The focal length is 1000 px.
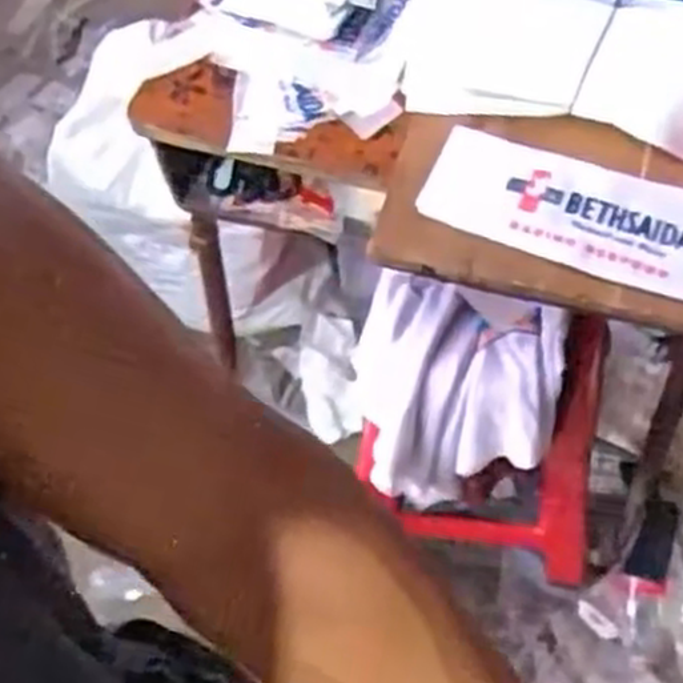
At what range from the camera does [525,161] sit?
848mm

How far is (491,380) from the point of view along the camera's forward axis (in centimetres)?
103.4

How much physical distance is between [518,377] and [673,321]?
26.7 cm

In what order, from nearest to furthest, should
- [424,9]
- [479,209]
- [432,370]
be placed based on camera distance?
[479,209] → [424,9] → [432,370]

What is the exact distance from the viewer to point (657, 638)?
1335 mm

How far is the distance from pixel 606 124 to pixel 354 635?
0.61 m

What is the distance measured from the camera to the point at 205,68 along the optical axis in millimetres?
963

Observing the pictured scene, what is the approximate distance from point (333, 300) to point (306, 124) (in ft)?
2.33

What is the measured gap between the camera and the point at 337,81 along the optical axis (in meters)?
0.95

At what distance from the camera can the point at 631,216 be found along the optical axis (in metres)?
0.81

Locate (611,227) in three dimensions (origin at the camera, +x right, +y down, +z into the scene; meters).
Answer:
(0.224, -0.095, 0.809)

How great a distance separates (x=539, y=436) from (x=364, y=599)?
697mm

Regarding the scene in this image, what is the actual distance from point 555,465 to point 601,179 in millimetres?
412

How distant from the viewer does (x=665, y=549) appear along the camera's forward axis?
4.419 feet

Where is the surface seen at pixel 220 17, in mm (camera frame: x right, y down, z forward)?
(-123, -332, 1012)

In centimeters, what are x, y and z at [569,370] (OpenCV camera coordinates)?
(24.8, 3.0, 107.7)

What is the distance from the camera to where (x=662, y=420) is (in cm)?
145.3

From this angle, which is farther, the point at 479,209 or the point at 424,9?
the point at 424,9

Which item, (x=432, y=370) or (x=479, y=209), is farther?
(x=432, y=370)

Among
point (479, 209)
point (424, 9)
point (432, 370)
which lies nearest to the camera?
point (479, 209)

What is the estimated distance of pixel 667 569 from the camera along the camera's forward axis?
1.34 m

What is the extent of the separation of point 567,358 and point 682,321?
28.3 centimetres
